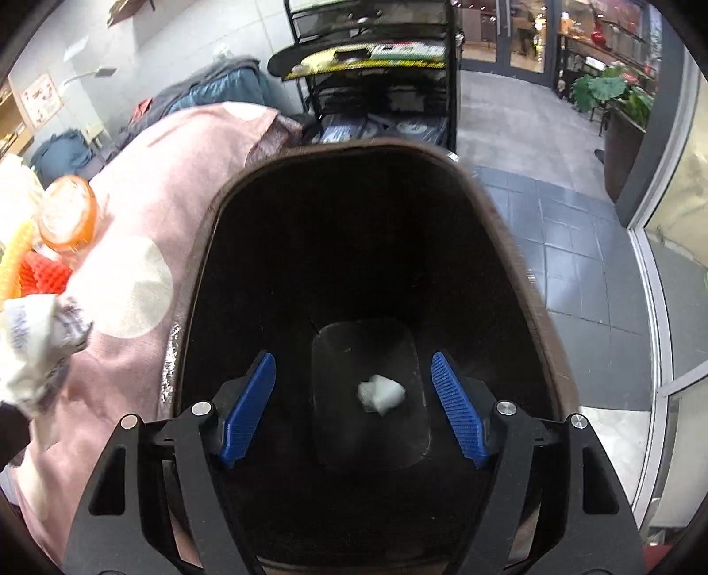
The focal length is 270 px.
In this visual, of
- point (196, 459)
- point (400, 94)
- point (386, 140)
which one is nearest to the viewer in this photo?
point (196, 459)

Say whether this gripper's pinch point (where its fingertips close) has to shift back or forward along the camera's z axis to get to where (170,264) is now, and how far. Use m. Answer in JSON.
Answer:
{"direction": "forward", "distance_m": 0.023}

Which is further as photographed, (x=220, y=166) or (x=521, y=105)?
(x=521, y=105)

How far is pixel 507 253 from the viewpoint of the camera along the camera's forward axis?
144 mm

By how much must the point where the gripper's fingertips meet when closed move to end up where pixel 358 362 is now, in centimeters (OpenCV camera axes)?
(0.4, 8.6, 29.5)

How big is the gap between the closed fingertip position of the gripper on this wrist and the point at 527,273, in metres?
0.11

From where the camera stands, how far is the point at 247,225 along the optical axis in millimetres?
225

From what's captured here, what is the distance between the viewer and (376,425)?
0.36 m

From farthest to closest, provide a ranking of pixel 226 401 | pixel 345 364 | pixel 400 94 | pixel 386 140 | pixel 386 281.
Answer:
pixel 400 94, pixel 345 364, pixel 386 281, pixel 386 140, pixel 226 401

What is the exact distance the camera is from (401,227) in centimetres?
28.3

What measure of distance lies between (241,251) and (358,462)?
324mm

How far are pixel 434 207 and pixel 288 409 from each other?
0.28 m

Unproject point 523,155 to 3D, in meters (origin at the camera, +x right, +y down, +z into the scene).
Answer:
(1.111, -0.864, 1.399)

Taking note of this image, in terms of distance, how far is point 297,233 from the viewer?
0.28 metres

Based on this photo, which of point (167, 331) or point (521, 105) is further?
point (521, 105)

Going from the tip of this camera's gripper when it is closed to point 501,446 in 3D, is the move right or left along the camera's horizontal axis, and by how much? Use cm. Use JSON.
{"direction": "right", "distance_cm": 3.9}

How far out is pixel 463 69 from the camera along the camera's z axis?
2.69 m

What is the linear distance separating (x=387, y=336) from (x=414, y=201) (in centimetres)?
25.4

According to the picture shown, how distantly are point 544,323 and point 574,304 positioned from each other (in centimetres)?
92.2

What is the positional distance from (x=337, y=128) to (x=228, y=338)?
2.048ft

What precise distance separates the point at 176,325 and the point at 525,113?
2855 mm

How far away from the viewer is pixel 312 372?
0.42 meters

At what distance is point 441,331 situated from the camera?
0.29 m

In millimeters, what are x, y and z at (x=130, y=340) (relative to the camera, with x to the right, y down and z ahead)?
(-123, 30, 109)

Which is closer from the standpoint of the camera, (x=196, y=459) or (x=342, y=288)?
(x=196, y=459)

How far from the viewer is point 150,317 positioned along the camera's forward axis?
0.12 m

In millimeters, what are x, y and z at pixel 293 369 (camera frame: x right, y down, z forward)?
(-82, 110, 342)
